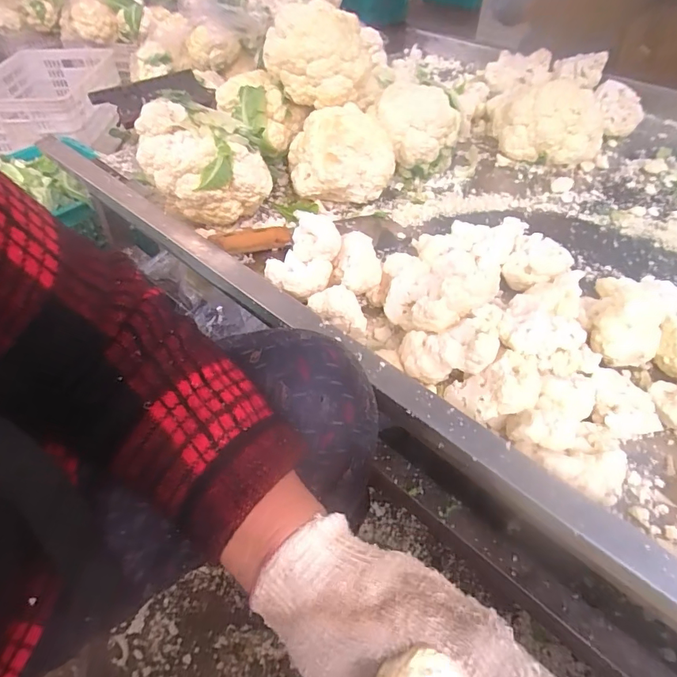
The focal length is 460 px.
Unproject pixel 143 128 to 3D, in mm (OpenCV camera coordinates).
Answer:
(-268, -289, 618)

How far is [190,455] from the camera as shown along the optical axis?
0.27 meters

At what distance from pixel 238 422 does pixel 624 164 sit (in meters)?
0.94

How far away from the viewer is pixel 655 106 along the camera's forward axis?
3.125 ft

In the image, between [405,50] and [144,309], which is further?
[405,50]

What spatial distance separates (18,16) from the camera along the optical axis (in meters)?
1.71

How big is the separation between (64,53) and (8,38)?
0.26 meters

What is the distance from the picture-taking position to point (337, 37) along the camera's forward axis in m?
0.67

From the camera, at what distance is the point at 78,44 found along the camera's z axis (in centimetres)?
165.5

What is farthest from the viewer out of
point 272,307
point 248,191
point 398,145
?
point 398,145

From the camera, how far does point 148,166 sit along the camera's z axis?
613 mm

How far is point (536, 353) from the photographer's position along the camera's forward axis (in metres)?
0.48

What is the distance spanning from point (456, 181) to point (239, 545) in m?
0.71

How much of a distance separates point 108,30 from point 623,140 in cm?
173.6

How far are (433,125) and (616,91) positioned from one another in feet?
1.42

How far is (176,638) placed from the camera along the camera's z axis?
666 mm

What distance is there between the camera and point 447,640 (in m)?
0.20

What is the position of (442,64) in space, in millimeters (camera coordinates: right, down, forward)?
(274, -725, 1184)

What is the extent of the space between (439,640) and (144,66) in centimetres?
159.8

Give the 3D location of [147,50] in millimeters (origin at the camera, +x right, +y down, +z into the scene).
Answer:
(-576, -866, 1348)

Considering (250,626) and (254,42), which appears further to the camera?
(254,42)

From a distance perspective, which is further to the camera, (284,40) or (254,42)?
(254,42)

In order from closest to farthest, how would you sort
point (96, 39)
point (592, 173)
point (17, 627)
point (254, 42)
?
point (17, 627) < point (592, 173) < point (254, 42) < point (96, 39)
